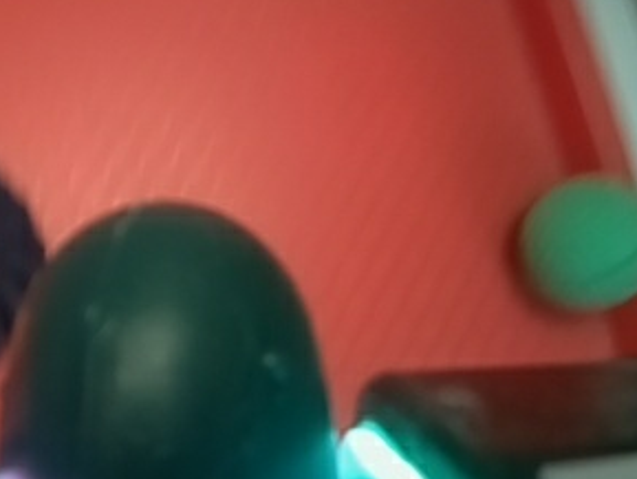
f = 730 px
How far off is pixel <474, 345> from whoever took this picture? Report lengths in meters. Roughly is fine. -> Its depth is about 0.25 meters.
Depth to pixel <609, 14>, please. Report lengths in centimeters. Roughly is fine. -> Roughly 29 centimeters from the viewpoint.
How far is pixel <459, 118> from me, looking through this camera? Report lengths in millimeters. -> Around 263 millimeters.
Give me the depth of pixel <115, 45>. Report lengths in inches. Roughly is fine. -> About 9 inches from the camera.
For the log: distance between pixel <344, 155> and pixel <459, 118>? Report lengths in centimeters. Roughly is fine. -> About 4 centimeters.
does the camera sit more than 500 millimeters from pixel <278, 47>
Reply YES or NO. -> NO.
